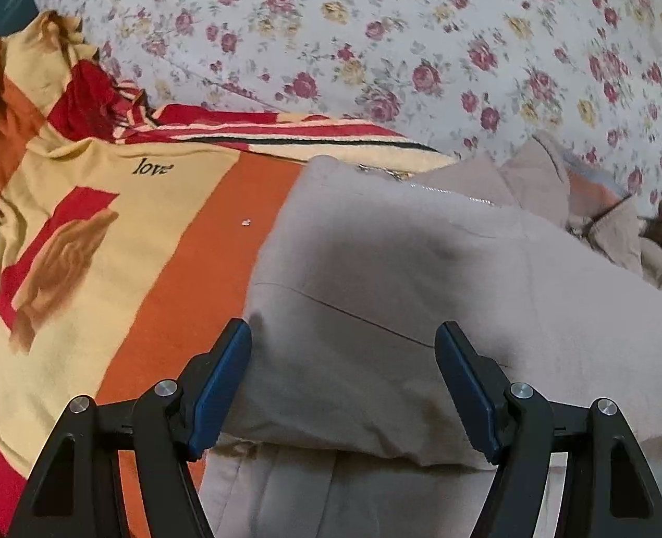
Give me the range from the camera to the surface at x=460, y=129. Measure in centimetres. about 25.2cm
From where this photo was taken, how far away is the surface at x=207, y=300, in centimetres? about 17.7cm
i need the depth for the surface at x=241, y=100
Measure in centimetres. about 28.2cm
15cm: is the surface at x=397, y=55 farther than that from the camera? yes
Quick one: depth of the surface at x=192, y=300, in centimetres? about 17.6cm
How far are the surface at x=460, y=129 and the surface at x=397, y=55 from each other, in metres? about 0.087m
